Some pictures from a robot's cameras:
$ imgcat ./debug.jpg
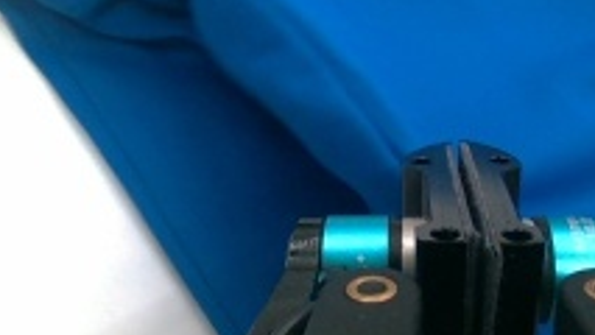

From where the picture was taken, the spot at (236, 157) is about one hundred seventy millimetres away.
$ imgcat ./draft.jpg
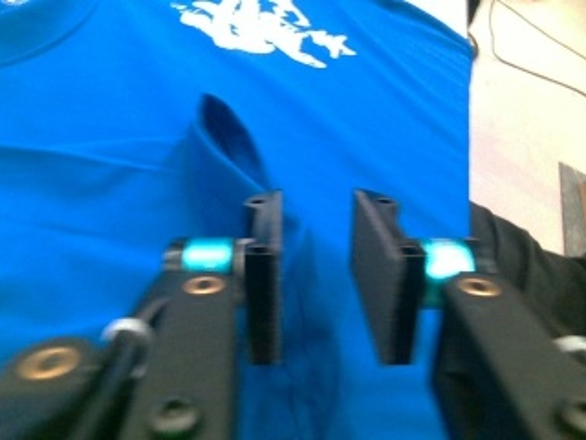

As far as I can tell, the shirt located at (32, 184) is one hundred twenty-seven millimetres from the camera.
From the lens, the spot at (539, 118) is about one thousand six hundred fourteen millimetres away.
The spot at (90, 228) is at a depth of one hundred twenty-six millimetres.
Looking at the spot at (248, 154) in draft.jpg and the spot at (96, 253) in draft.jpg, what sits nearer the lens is the spot at (96, 253) in draft.jpg.
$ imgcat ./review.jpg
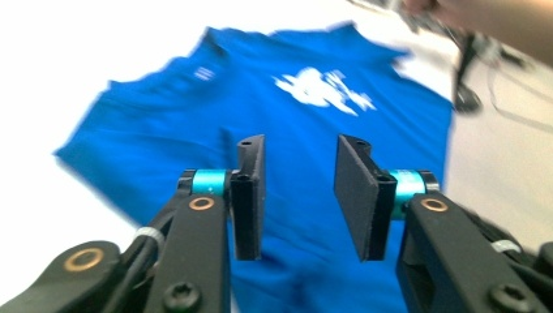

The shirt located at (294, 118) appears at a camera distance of two hundred forty-three millimetres.
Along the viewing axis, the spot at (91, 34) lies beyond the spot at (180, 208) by two hundred thirteen millimetres.
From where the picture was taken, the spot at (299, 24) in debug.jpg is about one hundred sixty-three millimetres away.
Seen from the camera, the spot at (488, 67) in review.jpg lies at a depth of two thousand one hundred fifty-four millimetres.
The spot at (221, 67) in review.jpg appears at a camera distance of two hundred seventy millimetres.
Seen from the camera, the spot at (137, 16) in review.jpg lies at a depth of three hundred twenty-seven millimetres.
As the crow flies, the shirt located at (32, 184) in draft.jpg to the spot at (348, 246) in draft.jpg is one hundred twelve millimetres.
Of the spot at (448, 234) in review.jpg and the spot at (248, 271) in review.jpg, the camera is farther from the spot at (248, 271) in review.jpg.
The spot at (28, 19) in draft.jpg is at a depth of one hundred sixty millimetres.
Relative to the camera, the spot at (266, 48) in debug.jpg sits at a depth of one hundred sixty-one millimetres.
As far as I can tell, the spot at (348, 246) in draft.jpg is one hundred fifty-two millimetres from the camera.
